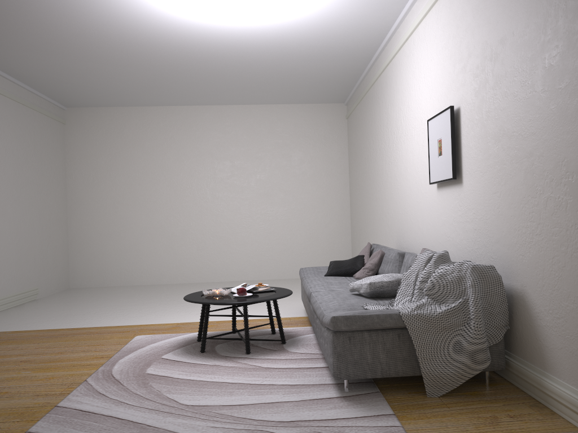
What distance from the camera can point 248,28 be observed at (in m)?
5.52

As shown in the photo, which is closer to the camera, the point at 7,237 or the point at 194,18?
the point at 194,18

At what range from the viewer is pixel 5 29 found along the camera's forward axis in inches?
209

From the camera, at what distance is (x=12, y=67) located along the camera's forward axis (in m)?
6.59

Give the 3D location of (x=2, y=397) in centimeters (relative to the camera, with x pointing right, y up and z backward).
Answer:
(-196, -116, -320)

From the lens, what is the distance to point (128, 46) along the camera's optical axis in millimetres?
5950

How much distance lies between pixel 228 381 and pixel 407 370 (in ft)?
3.89

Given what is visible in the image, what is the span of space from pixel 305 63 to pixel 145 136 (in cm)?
366

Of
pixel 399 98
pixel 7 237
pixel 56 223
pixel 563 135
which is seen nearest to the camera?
pixel 563 135

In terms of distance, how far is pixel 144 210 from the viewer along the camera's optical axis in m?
8.98

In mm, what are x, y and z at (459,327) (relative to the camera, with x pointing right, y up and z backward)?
(901, -659, -2986)

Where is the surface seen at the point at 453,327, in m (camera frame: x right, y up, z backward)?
(0.86, -0.66, -2.98)

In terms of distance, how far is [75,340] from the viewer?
4742 millimetres

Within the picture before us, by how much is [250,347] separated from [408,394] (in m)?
1.62

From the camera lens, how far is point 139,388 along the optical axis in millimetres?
3243

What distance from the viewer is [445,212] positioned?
14.0ft

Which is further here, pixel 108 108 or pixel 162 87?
pixel 108 108

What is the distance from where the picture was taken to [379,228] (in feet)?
22.6

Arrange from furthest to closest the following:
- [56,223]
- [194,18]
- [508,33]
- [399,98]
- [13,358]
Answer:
[56,223]
[399,98]
[194,18]
[13,358]
[508,33]

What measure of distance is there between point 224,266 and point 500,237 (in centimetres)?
651

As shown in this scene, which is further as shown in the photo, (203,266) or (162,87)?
(203,266)

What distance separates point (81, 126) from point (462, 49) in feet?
24.0

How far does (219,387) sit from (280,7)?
3669mm
